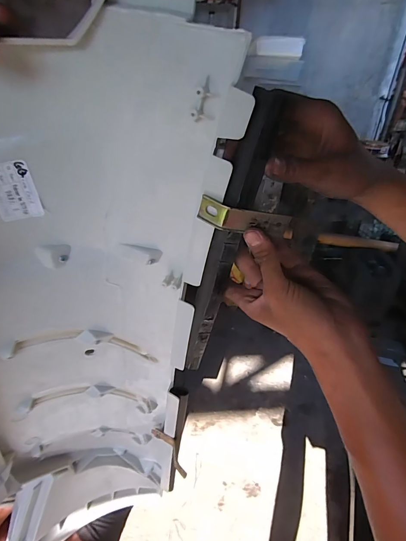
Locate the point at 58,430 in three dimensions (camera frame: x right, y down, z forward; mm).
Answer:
(-247, 270, 537)

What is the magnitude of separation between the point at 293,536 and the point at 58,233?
1.354 metres

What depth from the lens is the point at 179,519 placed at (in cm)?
115.9

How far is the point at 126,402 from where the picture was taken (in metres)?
0.539

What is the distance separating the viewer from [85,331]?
42.0cm

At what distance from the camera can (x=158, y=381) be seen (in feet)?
1.668

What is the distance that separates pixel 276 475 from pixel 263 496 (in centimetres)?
10.0

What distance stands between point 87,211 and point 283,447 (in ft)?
4.670

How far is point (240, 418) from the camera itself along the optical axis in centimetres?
150.0

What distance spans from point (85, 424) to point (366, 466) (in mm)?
467

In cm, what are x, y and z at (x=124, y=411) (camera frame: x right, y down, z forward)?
(-13.8, 24.5, 55.7)

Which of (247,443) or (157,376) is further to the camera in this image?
(247,443)

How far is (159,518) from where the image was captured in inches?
45.32

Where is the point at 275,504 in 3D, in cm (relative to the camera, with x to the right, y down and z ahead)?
(26.7, 86.9, 123.7)

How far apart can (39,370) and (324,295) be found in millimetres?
389

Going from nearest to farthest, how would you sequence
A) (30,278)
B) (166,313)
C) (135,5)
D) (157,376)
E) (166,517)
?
(135,5) → (30,278) → (166,313) → (157,376) → (166,517)

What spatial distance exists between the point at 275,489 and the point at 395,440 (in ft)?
4.171

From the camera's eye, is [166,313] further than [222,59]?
Yes

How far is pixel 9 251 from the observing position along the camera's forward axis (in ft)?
1.043

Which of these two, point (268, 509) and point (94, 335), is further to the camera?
point (268, 509)

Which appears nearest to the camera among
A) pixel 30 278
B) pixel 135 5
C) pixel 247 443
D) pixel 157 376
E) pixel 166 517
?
pixel 135 5

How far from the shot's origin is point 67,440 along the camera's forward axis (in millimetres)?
573

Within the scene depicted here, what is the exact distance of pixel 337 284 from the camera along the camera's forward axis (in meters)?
1.937
